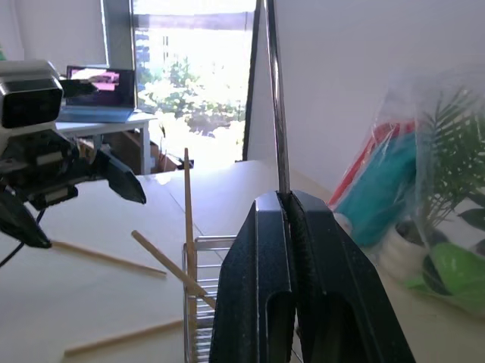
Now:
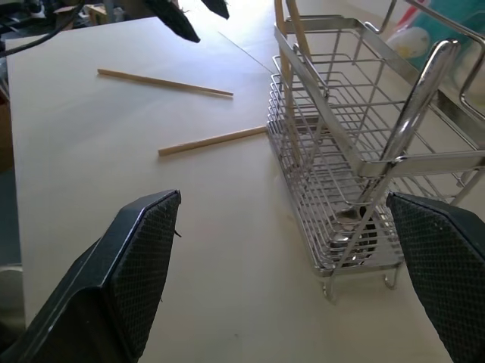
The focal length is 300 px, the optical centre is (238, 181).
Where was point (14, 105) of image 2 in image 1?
out of view
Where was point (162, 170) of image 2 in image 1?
out of view
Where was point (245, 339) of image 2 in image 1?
out of view
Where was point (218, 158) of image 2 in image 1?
out of view
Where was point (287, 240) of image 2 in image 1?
out of view
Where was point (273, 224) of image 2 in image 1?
out of view
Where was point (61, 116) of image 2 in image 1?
out of view
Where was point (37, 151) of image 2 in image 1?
out of view
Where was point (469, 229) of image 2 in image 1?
on the gripper
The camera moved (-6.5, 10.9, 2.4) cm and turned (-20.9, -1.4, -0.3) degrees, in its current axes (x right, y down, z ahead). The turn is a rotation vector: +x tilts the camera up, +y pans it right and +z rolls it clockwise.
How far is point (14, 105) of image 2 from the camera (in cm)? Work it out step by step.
Same point in image 1: out of view, so can't triangulate
Depth by eye ≈ 43.5 cm
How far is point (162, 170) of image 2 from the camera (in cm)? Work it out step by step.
Same point in image 1: out of view, so can't triangulate
Depth by eye ≈ 34.3 cm
